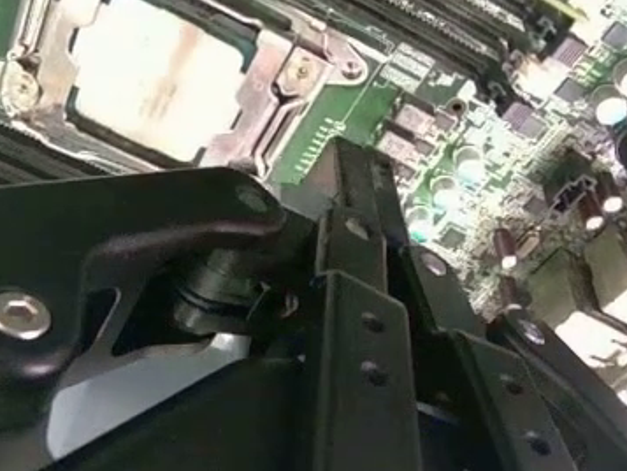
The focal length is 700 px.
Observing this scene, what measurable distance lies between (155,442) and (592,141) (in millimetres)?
175

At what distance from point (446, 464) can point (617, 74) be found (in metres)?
0.141

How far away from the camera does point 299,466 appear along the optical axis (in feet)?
0.227

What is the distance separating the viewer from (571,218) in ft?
0.735

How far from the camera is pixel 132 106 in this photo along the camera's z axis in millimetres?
202

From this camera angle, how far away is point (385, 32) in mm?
187

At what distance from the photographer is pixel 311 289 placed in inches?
3.92

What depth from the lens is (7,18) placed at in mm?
196

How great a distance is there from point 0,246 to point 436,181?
157mm

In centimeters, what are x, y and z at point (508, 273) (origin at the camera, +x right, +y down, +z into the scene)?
(6.7, 1.3, 24.1)

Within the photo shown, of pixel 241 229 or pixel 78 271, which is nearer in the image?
pixel 78 271

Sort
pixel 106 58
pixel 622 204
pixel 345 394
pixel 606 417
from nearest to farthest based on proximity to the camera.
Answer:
pixel 345 394, pixel 606 417, pixel 106 58, pixel 622 204

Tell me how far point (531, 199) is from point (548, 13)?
6.6cm

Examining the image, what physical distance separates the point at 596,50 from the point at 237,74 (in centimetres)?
9.8

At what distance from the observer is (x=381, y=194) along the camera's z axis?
14.4 centimetres

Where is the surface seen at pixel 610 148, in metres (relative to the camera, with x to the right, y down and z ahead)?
(0.088, -0.026, 0.206)

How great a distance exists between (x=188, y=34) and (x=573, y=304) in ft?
0.453

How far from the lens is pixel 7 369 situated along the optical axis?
65 millimetres

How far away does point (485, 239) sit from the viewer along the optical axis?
23.3cm

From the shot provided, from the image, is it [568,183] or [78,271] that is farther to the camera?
[568,183]

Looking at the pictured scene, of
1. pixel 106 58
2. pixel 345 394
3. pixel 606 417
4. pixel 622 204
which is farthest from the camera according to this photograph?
pixel 622 204

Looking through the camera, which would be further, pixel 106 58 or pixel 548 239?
pixel 548 239

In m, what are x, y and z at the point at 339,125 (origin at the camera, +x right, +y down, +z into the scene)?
(0.008, -0.033, 0.209)
